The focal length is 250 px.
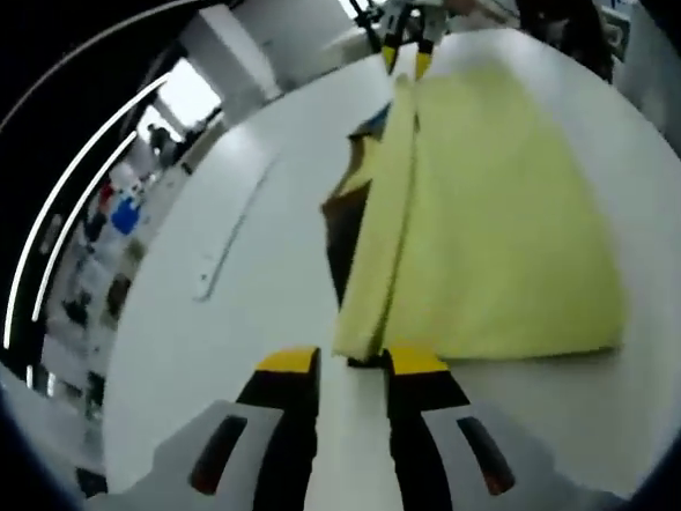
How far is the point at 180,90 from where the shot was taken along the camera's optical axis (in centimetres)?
344.6

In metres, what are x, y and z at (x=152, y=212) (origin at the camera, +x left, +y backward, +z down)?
(1.624, -1.628, -0.351)

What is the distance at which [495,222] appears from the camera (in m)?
0.140

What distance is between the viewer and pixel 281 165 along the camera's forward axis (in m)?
0.360

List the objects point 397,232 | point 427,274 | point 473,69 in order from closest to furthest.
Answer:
point 427,274 < point 397,232 < point 473,69

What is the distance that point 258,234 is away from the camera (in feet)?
0.936

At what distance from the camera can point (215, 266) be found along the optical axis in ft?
0.989

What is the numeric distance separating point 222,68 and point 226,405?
4.560 meters

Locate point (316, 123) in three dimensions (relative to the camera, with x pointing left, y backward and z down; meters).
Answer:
(0.046, -0.397, -0.238)

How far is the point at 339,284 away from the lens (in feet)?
0.593

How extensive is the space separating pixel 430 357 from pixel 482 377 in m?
0.041

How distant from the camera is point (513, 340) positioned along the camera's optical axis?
0.332 feet

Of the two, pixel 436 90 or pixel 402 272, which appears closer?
pixel 402 272

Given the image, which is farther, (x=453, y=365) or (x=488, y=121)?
(x=488, y=121)

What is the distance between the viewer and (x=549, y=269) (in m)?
0.105

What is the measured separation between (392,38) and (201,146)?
2.644 metres

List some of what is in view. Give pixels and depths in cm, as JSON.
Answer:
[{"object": "white bench", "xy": [237, 321], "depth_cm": 22.3}]

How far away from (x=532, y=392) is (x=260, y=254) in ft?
0.872
